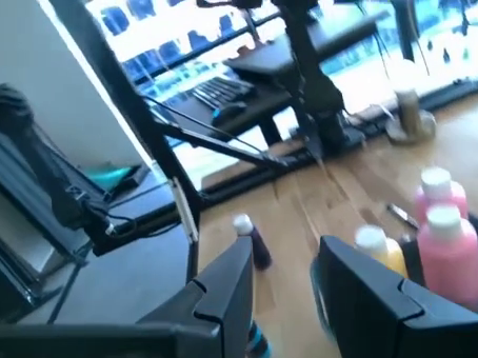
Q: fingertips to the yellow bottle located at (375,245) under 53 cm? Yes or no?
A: yes
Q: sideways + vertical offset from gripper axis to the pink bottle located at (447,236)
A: 15.2 cm to the right; 8.5 cm down
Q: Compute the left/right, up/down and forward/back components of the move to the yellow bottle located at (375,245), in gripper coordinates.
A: 9.2 cm to the right; 9.7 cm down; 17.0 cm forward
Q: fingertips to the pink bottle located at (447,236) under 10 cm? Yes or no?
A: no
